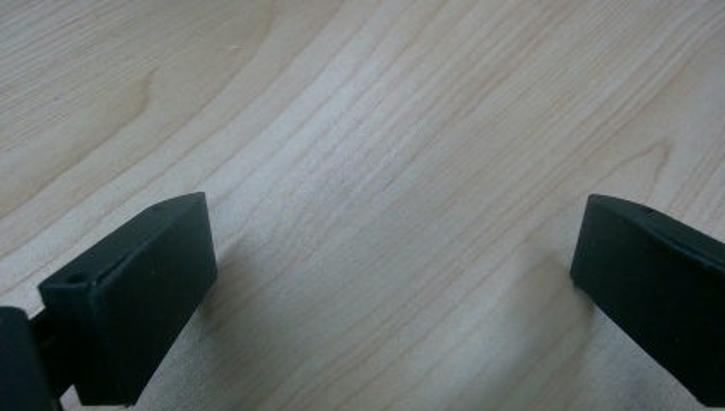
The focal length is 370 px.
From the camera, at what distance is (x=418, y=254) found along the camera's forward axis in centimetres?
8.5

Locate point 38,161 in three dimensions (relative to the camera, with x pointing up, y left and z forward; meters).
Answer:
(0.011, 0.083, 0.094)

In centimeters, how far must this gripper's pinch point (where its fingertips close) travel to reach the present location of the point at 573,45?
7.8

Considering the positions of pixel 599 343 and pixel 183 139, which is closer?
pixel 599 343

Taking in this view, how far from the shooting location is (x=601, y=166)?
9.5 centimetres

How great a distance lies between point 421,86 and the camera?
0.345ft

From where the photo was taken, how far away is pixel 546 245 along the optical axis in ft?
0.282

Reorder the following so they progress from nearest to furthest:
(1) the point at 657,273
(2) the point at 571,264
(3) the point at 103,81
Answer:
1. (1) the point at 657,273
2. (2) the point at 571,264
3. (3) the point at 103,81

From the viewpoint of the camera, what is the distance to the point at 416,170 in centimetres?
9.4

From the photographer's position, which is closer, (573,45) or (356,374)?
(356,374)

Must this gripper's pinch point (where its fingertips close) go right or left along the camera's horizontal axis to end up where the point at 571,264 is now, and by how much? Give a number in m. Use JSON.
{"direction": "right", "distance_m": 0.037}

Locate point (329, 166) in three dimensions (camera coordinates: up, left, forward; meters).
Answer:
(0.010, 0.008, 0.094)

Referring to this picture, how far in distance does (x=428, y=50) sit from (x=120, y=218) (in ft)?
0.312

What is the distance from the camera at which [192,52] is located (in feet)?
0.361

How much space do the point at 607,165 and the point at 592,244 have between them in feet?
0.110

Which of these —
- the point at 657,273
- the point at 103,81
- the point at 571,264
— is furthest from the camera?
the point at 103,81

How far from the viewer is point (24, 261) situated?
83 mm

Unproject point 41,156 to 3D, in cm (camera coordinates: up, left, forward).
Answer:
(1.2, 8.2, 9.5)

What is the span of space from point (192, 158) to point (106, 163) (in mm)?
22

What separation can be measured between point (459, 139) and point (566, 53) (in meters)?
0.048

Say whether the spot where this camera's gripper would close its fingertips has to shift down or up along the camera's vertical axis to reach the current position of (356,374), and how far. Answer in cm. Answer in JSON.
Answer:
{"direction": "down", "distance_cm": 2.7}

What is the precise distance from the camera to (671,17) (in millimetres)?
118

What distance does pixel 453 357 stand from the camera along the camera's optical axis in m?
0.076

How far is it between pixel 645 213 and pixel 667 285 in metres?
0.014

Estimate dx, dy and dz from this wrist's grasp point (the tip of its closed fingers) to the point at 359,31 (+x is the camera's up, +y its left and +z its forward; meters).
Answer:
(0.060, 0.011, 0.001)

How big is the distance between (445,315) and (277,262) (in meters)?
0.039

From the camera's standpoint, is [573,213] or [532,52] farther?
[532,52]
